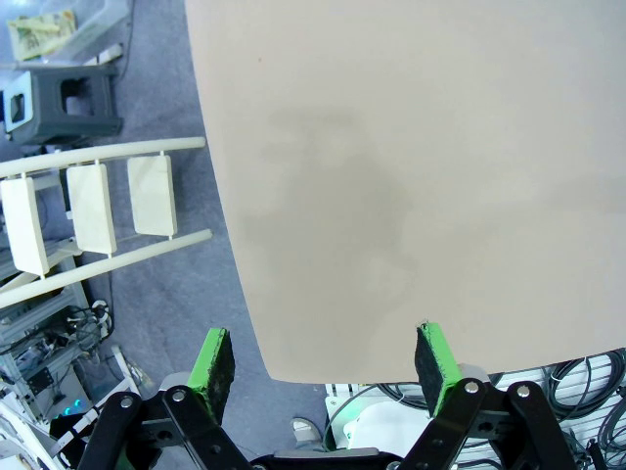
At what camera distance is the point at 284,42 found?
0.305 m

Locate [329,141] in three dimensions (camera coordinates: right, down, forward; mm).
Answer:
(15, -93, 325)

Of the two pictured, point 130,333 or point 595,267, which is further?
point 130,333

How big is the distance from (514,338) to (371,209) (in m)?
0.215

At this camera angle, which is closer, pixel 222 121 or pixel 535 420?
pixel 535 420

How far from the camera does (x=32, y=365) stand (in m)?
1.272

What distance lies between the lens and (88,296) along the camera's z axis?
5.705 feet

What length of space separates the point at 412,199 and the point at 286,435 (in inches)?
65.41

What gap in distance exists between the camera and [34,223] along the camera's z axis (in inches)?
32.05

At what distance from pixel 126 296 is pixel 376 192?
1686 millimetres

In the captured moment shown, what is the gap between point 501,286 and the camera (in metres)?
0.323

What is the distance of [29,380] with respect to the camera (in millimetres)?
1191

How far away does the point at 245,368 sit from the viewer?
1.531 m

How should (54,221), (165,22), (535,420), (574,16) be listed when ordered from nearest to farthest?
(535,420) → (574,16) → (165,22) → (54,221)

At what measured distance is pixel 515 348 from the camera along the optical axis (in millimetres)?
338

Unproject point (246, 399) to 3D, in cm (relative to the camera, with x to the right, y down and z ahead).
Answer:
(-32.2, 77.6, 159.9)

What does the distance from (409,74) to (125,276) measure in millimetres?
1685

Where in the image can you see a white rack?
[89,210]
